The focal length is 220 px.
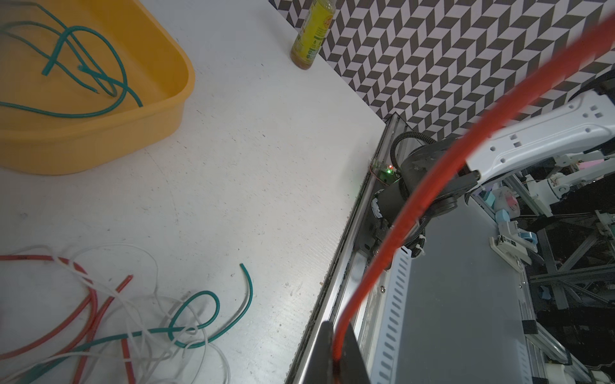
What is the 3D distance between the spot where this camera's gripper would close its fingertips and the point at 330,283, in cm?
19.3

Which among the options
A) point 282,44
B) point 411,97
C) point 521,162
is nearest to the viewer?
point 521,162

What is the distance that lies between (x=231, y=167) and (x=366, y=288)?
0.792 ft

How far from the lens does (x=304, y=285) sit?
0.868 ft

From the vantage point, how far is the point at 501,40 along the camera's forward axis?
414mm

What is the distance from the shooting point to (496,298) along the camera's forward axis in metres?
0.476

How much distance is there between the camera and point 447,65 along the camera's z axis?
467 millimetres

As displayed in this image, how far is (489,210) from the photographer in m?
0.630

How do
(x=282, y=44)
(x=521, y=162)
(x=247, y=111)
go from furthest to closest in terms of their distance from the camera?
(x=282, y=44)
(x=247, y=111)
(x=521, y=162)

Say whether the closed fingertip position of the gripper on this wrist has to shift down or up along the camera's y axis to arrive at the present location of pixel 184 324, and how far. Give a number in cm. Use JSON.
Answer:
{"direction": "down", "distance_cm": 4.8}

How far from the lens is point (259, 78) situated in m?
0.360

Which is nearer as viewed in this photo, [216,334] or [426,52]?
[216,334]

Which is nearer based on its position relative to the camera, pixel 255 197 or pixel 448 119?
pixel 255 197

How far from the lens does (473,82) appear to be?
1.546 ft

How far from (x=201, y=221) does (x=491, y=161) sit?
332 mm

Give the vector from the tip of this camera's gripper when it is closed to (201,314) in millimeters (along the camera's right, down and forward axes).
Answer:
(-115, 44, 105)

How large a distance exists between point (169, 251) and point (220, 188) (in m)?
0.081

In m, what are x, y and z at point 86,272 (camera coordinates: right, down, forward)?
(-0.191, 0.050, 0.170)

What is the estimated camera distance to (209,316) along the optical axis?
0.201 m

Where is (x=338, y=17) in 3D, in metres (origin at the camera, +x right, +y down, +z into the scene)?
(0.026, -0.389, 0.476)

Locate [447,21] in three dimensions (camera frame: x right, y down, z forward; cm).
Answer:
(23.6, -33.9, 42.3)

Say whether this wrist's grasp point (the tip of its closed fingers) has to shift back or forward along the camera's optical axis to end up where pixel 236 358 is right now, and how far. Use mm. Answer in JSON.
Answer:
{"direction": "forward", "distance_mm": 106}

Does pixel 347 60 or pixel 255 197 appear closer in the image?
pixel 255 197

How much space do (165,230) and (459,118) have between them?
2.019 feet

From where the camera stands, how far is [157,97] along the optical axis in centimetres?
24.6

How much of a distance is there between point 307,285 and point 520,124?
0.314 metres

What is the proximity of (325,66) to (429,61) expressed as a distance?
22.8 centimetres
